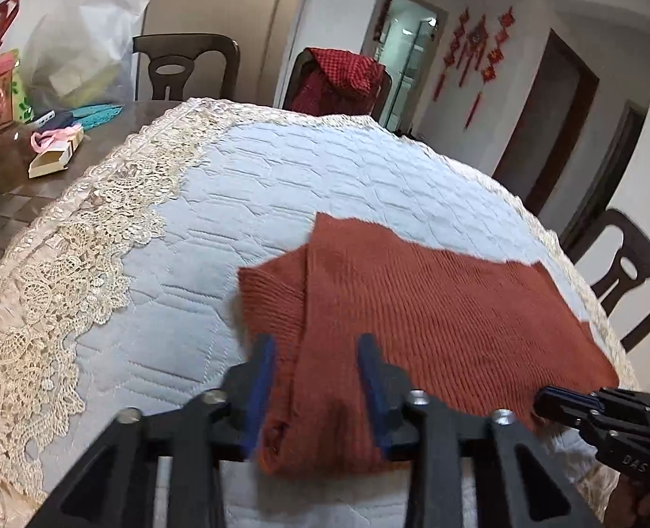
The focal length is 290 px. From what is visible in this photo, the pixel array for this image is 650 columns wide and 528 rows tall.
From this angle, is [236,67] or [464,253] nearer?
[464,253]

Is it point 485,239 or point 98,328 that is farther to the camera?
point 485,239

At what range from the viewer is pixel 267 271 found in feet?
0.645

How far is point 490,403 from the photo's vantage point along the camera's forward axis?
0.147m

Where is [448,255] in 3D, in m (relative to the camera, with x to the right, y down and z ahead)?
(0.124, -0.008, 0.276)

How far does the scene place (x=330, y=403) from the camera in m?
0.124

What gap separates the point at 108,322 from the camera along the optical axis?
138 millimetres

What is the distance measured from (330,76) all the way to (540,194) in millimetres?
2686

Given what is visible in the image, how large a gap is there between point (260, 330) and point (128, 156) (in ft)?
1.037

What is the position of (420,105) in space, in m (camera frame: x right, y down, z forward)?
(1.166, -1.909, 3.046)

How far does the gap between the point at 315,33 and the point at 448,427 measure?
6.735ft

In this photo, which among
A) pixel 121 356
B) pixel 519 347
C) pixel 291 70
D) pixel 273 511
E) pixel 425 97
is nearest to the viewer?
pixel 273 511

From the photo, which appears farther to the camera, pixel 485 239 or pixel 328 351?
pixel 485 239

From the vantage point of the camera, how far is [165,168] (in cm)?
28.9

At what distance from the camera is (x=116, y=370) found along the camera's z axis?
4.71 inches

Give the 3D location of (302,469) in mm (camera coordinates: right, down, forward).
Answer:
(-8, 84, 98)

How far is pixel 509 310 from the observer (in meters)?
0.235

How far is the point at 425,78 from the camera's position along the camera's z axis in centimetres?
283.9

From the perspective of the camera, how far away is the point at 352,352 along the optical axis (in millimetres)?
155

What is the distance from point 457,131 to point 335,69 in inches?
81.37

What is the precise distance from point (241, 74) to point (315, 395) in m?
1.158

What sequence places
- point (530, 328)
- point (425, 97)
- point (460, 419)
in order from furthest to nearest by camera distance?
1. point (425, 97)
2. point (530, 328)
3. point (460, 419)

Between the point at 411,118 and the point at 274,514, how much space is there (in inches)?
149.51
